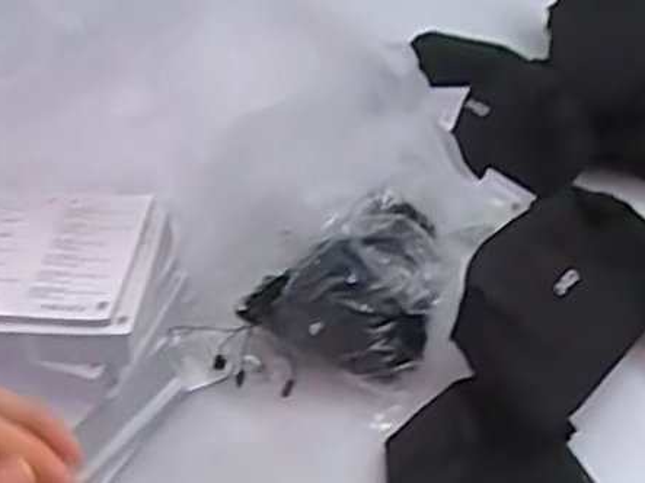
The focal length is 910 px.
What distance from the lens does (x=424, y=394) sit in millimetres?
502

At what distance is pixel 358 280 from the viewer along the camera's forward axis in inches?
19.92

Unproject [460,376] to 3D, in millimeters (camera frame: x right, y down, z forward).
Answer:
(76, 74, 501)

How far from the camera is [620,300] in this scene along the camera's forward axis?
535 mm

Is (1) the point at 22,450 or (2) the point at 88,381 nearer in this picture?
(1) the point at 22,450

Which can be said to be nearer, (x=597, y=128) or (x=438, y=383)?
(x=438, y=383)

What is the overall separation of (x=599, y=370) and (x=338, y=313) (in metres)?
0.147

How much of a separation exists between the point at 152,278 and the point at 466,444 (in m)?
0.184

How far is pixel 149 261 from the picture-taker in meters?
0.477

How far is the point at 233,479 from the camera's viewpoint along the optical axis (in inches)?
18.62

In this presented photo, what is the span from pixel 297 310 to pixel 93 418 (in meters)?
0.122

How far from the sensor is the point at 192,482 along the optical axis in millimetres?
475

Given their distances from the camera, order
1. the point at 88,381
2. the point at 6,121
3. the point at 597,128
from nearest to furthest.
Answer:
the point at 88,381 → the point at 6,121 → the point at 597,128

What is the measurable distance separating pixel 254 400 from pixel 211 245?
92 mm

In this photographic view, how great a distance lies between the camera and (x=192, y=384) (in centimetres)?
52.8

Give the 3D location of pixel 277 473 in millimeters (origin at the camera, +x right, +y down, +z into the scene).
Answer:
(-23, 120, 473)

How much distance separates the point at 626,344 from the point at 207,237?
247 millimetres

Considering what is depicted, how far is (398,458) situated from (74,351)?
17.4 centimetres

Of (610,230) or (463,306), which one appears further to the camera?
(610,230)

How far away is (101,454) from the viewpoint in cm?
47.3

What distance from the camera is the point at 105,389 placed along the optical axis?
0.453 m

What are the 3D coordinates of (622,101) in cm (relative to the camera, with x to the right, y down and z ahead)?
(20.7, -9.7, 62.6)

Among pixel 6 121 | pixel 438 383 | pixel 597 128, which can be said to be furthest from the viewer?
pixel 597 128
